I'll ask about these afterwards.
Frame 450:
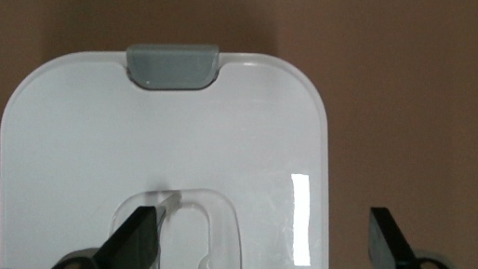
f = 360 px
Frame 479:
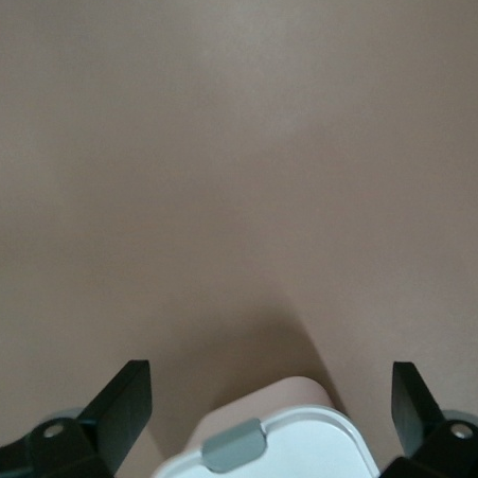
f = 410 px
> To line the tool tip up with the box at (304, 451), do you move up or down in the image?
down
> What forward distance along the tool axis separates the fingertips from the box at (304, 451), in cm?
23.3 cm
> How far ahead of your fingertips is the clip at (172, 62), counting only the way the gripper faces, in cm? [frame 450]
10.0 cm
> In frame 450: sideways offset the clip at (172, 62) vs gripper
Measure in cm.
7.1 cm left
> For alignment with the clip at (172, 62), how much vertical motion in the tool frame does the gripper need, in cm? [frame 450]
7.4 cm up
